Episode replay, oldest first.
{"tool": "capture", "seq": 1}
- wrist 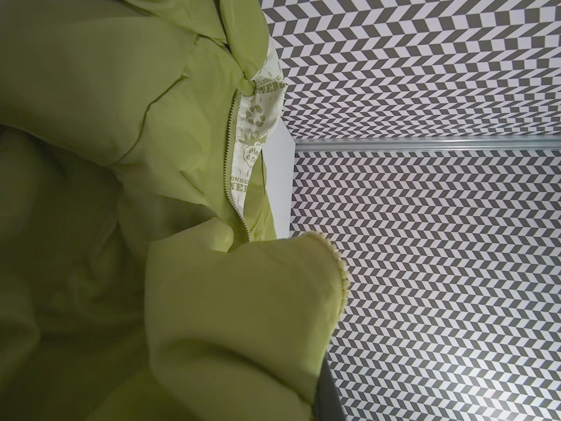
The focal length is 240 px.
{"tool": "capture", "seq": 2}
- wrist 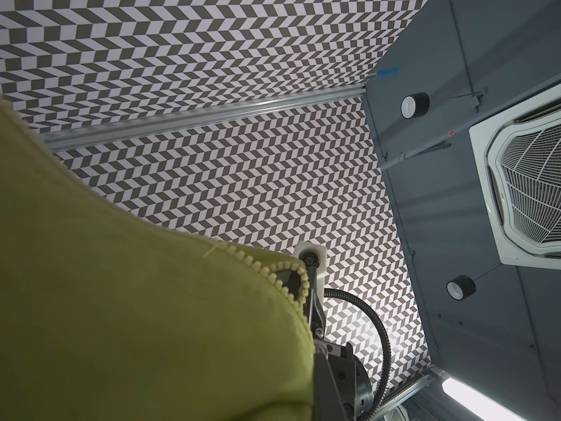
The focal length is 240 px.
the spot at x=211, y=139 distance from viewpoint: 69.5 cm.
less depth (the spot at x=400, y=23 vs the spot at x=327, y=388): The spot at x=327, y=388.
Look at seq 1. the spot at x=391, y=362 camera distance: 70.9 cm.
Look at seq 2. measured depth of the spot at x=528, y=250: 104.8 cm.
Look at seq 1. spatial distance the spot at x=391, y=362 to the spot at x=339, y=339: 17.3 cm.
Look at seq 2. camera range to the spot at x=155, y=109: 62.6 cm.
